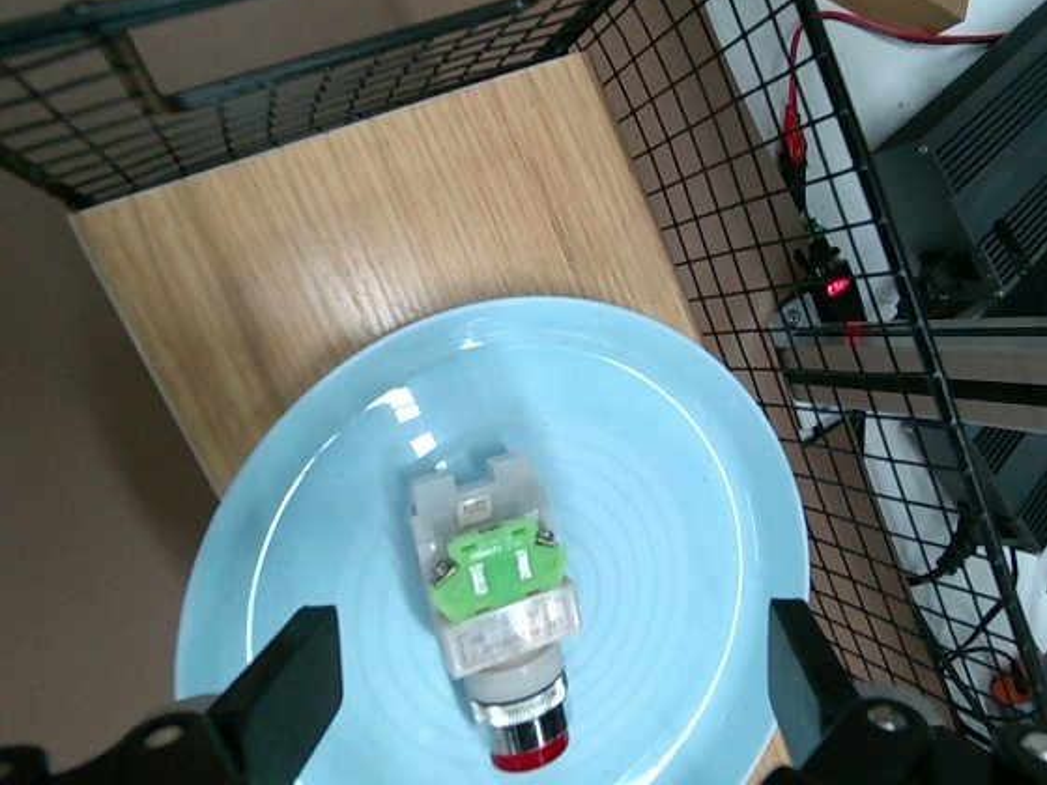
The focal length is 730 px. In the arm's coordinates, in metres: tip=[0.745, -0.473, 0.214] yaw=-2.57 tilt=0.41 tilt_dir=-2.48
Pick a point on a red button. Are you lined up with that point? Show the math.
Red button: pixel (492, 610)
Going straight down, the gripper lands at: (524, 579)
Offset right in the image ≈ -0.008 m
Offset up in the image ≈ -0.007 m
Image right, in the arm's axes = (cos(yaw), sin(yaw)) = (cos(-2.57), sin(-2.57)) = (-0.841, -0.541)
Image up, in the arm's axes = (-sin(yaw), cos(yaw)) = (0.541, -0.841)
Move = offset right · image right + offset up · image up = -0.008 · (-0.841, -0.541) + (-0.007) · (0.541, -0.841) = (0.003, 0.010) m
Target = tip + move = (0.745, -0.473) + (0.003, 0.010) = (0.748, -0.463) m
Distance to move = √(0.003² + 0.010²) = 0.010 m
Lined up (within 0.02 m)? 0.010 < 0.02, so yes
